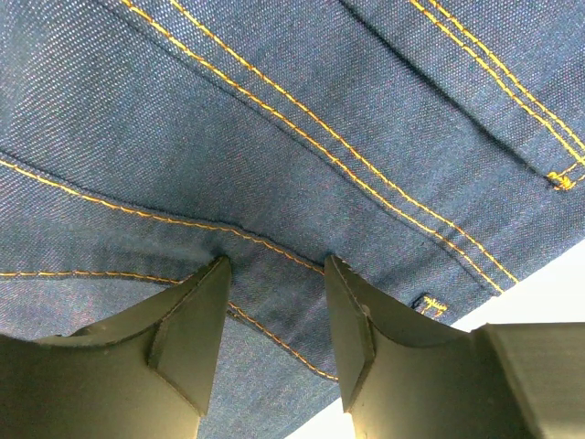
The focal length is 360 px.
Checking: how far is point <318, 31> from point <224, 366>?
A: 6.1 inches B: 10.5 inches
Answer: A
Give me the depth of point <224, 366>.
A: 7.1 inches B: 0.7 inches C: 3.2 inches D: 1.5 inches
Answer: A
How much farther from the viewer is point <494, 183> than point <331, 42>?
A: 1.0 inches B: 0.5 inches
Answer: A
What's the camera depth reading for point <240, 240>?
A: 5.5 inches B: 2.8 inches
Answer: A
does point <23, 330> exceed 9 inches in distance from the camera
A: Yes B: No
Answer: B
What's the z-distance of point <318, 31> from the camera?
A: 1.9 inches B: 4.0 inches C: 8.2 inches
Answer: B
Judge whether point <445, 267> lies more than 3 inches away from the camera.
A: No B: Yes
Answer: B
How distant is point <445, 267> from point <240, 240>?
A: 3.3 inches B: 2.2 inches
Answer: A
